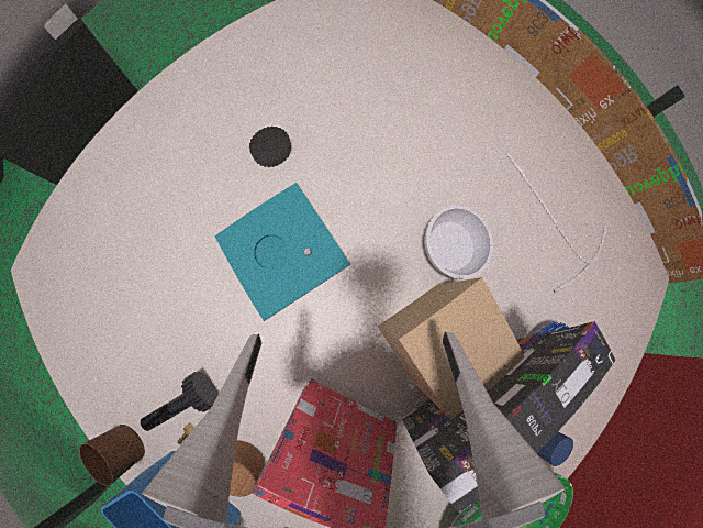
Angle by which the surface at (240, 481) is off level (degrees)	0
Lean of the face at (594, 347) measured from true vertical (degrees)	76
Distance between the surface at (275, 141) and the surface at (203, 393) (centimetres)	25.6
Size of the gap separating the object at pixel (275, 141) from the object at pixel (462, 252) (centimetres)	15.8
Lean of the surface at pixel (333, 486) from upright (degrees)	28
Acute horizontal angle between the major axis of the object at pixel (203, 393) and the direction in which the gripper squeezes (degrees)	33
